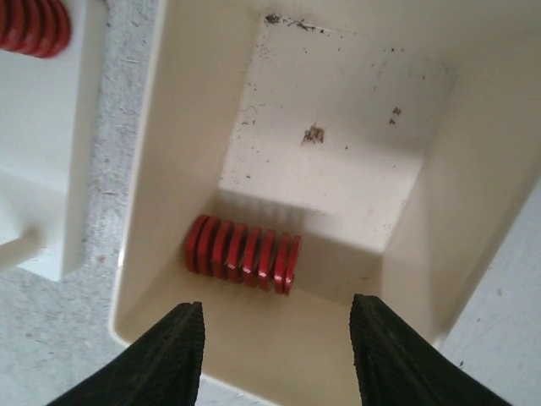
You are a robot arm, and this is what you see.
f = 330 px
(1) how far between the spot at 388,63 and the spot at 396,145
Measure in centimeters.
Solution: 3.5
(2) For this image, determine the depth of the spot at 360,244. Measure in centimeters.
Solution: 16.5
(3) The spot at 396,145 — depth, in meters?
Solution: 0.150
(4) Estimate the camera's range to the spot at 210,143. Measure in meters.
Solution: 0.145
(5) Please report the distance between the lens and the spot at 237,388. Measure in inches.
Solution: 4.7
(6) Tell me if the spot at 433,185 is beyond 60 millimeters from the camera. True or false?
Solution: true
